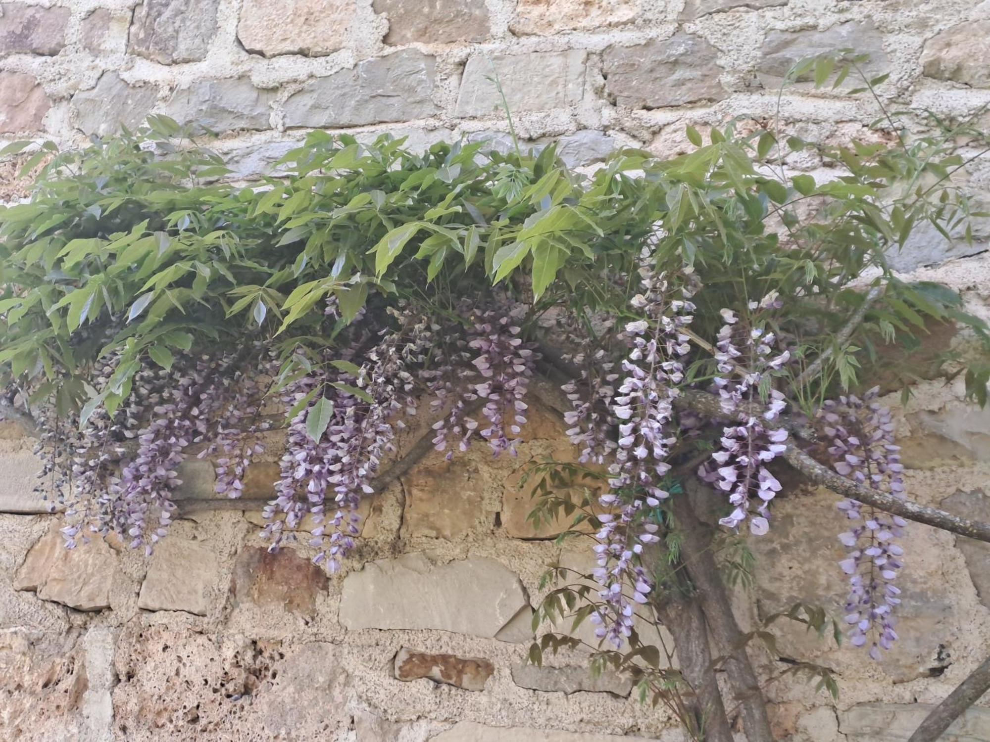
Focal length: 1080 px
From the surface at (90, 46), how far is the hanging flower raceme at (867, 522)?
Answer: 1.5m.
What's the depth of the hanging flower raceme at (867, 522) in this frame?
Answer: 1.2m.
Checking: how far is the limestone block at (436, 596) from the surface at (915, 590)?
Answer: 0.6m.
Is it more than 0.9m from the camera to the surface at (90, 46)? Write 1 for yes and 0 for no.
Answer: 1
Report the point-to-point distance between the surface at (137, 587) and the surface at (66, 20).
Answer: 1.0m.
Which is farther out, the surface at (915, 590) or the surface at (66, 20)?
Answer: The surface at (66, 20).
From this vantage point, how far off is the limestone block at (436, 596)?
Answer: 1.5m.
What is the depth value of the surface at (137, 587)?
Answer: 1.6m.
